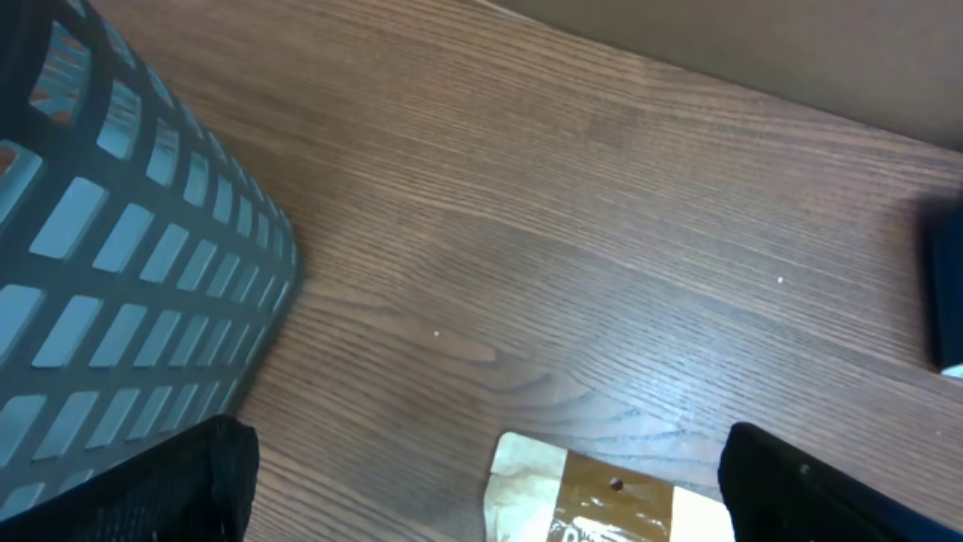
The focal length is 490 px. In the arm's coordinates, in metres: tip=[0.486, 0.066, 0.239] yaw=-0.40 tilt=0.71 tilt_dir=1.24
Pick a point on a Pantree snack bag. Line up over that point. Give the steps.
Pantree snack bag: at (563, 497)
Going straight down, the gripper lands at: (500, 410)
Gap right in the picture ≈ 0.038 m
Gap up in the picture ≈ -0.050 m
Picture right, in the arm's axes = (cos(yaw), sin(yaw)) = (cos(-0.40), sin(-0.40)) = (0.921, -0.389)
Picture up, in the arm's axes = (-sin(yaw), cos(yaw)) = (0.389, 0.921)
Move = gap right * picture right + gap up * picture up = 0.038 * (0.921, -0.389) + (-0.050) * (0.389, 0.921) = (0.016, -0.061) m
Goal = tip + move = (0.486, 0.066) + (0.016, -0.061) = (0.502, 0.005) m
Distance to move = sqrt(0.016^2 + (-0.061)^2) = 0.063 m
Already lined up (within 0.02 m)? 0.063 >= 0.02, so no
